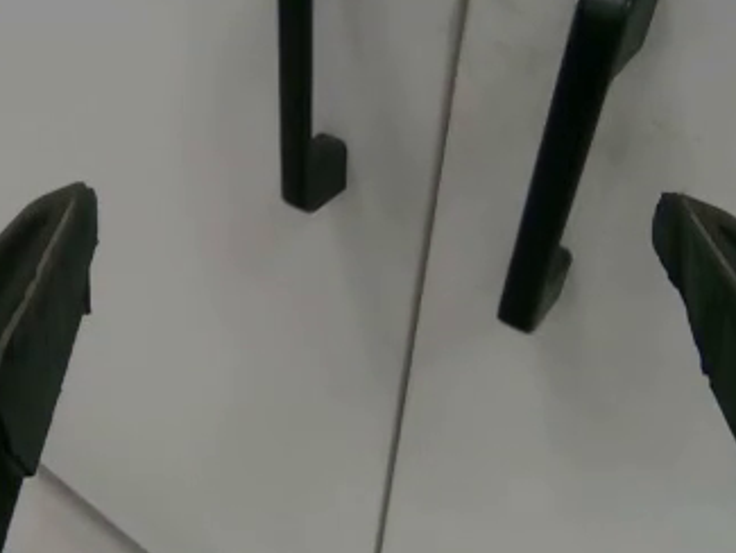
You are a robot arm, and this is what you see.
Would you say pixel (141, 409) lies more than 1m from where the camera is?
no
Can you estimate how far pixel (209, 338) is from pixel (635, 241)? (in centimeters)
23cm
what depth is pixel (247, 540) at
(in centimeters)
50cm
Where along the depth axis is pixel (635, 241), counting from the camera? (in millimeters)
220mm
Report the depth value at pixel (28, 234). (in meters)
0.11m
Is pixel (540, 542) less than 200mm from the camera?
no
